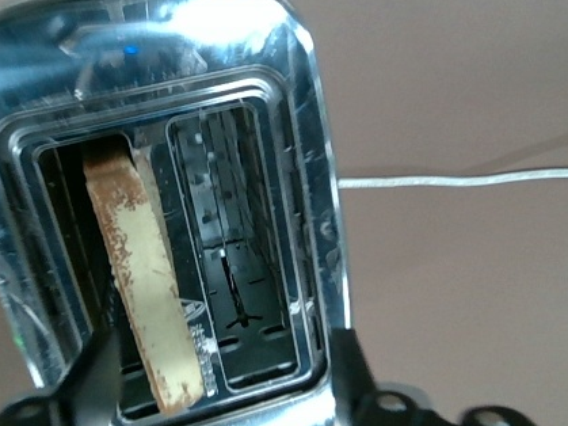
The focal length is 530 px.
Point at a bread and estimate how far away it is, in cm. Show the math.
Location: (143, 281)
Edge pixels: (117, 286), (172, 271)
Size in the image = sqrt((172 - 117)**2 + (286 - 271)**2) = 57 px
Physical size ~ 2.2 cm
Depth = focal length * physical size / size in the image = 530 * 2.2 / 57 = 20.5 cm
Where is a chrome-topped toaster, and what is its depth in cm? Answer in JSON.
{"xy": [134, 35], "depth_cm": 19.4}
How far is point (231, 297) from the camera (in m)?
0.252
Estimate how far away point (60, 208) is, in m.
0.212
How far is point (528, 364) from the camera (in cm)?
53.5
